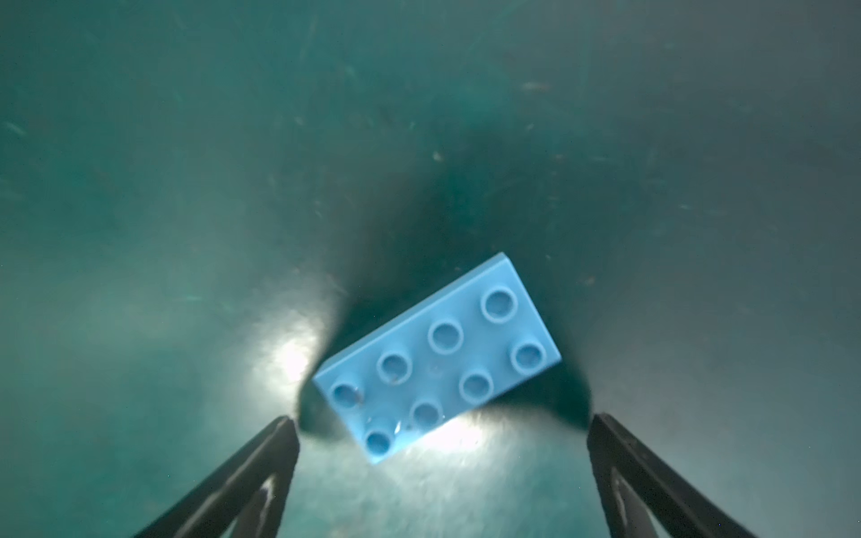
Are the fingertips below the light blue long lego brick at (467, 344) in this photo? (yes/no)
Yes

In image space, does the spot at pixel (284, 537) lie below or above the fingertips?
Below

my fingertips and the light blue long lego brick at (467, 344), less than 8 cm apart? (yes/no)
Yes

